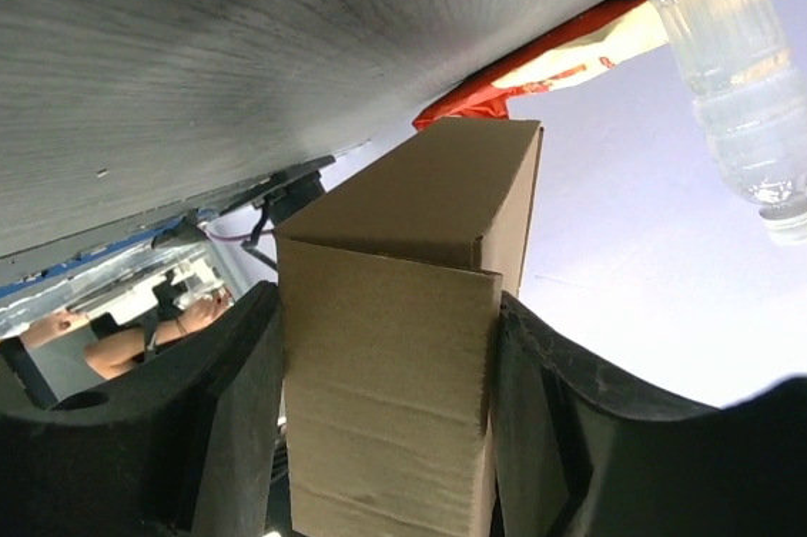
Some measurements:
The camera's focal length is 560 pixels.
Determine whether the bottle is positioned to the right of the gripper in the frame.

yes

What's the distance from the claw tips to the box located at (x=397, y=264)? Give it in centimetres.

3.1 centimetres

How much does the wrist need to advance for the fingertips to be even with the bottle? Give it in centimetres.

19.2 centimetres

